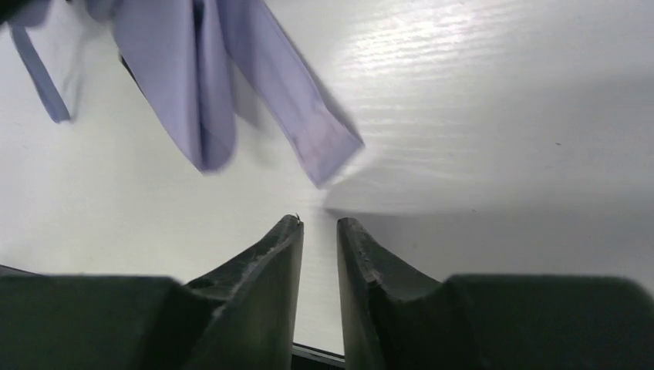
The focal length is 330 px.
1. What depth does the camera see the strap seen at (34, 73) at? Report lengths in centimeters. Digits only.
24.9
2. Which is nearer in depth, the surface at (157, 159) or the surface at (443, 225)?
surface at (443, 225)
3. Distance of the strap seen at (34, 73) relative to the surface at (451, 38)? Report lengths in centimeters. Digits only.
29.8
